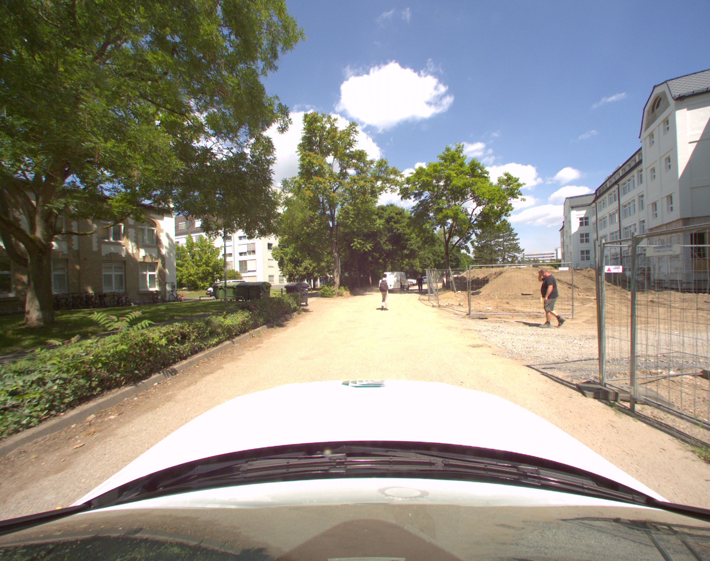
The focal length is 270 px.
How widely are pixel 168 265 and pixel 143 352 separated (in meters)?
22.6

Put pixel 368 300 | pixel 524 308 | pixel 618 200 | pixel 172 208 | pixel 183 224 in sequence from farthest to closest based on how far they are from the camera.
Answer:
pixel 183 224, pixel 618 200, pixel 368 300, pixel 524 308, pixel 172 208

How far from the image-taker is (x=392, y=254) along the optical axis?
115 feet

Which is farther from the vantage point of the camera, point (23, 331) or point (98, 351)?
point (23, 331)

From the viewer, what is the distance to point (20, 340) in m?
6.47

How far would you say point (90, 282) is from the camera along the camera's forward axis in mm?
18067

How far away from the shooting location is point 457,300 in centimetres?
1597

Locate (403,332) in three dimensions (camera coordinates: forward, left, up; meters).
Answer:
(7.73, -1.25, -1.53)

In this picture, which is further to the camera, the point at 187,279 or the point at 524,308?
the point at 187,279

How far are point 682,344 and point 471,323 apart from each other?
4567 millimetres

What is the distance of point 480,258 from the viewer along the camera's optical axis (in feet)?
255

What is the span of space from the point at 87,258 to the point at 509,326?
82.6 feet

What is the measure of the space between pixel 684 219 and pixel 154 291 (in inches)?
1880

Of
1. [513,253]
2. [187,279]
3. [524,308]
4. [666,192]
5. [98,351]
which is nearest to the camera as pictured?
[98,351]

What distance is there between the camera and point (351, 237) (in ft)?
75.0

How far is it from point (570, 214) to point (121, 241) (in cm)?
8652

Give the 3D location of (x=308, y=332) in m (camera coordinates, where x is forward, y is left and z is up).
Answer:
(7.82, 1.53, -1.56)

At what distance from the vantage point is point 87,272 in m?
17.9

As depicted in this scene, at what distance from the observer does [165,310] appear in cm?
1318

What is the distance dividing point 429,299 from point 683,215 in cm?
2787

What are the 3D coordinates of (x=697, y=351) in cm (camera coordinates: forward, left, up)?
(516, -655, -140)

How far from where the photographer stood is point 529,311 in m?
10.9

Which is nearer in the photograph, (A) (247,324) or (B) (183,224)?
(A) (247,324)
